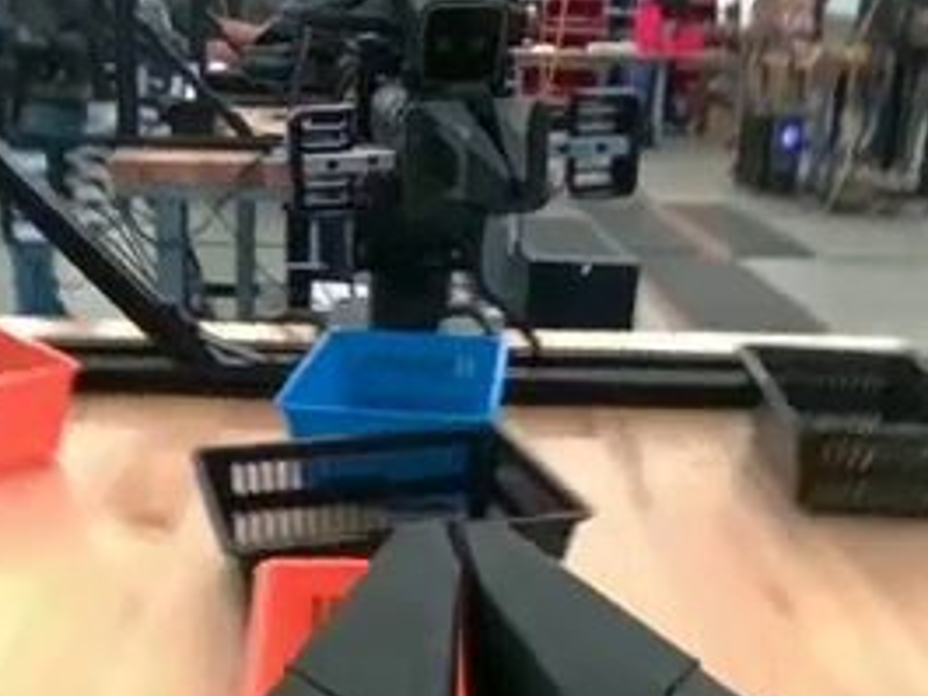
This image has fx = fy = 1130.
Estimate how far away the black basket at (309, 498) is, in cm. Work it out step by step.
Physical span ≈ 17.2 cm
Edge pixels: (206, 507), (570, 490)
Span in pixels = √((570 − 206)² + (507 − 490)²) = 364 px
Depth = focal length × physical span ÷ span in pixels = 1130 × 17.2 ÷ 364 = 53.4 cm
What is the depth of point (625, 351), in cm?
84.6
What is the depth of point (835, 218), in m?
5.835
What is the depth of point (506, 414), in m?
0.771
